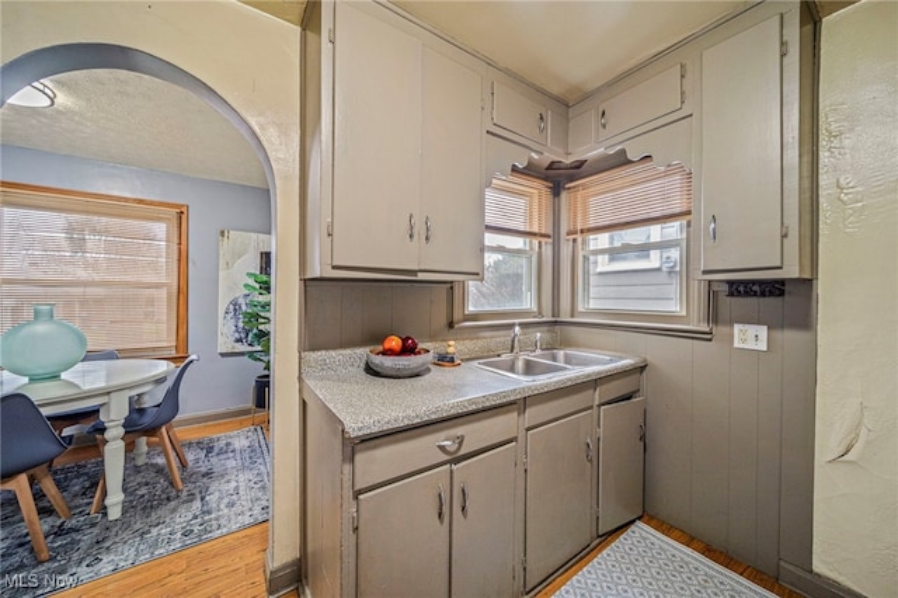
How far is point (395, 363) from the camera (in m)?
1.503
